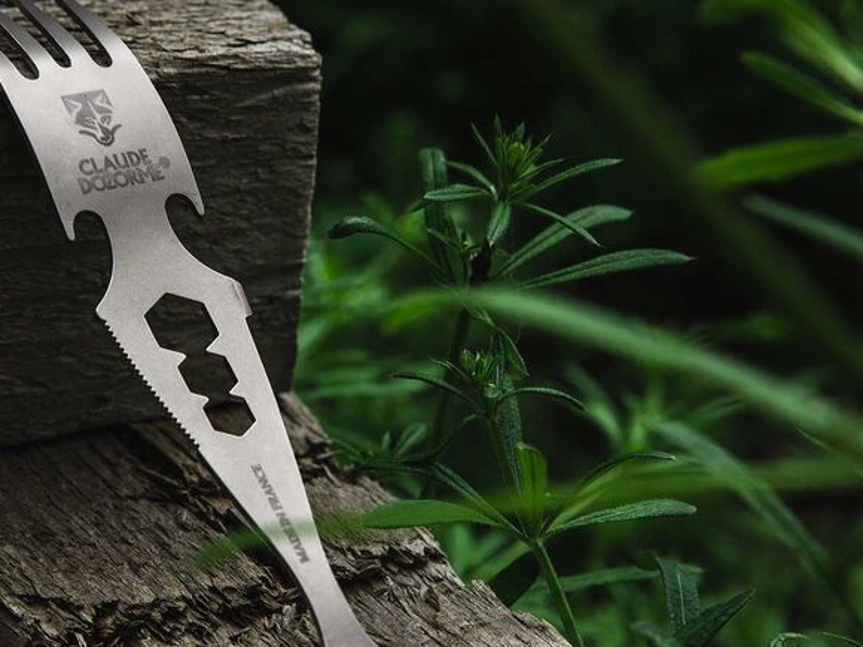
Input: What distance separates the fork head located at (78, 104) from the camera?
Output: Estimated at 38.4 cm.
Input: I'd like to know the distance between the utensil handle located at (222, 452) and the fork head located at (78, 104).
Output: Straight line: 7.0 cm.
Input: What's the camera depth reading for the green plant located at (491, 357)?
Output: About 37.8 cm.
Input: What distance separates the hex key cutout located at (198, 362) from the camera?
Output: The camera is 42.4 cm from the hex key cutout located at (198, 362).
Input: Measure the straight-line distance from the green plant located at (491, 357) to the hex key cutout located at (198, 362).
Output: Looks like 7.1 cm.
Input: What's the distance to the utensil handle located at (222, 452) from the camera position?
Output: That's 36.6 cm.
